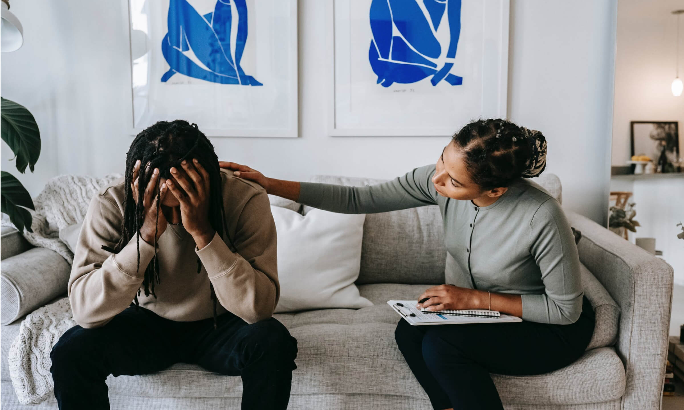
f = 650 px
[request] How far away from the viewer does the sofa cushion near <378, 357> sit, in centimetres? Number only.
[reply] 165.6
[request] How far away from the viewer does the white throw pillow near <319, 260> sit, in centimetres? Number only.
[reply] 201.5
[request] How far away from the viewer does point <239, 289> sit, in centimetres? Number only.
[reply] 148.6
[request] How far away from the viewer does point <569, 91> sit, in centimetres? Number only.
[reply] 237.1
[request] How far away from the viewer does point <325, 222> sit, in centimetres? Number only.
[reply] 205.6
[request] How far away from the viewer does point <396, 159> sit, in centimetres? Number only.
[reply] 243.0
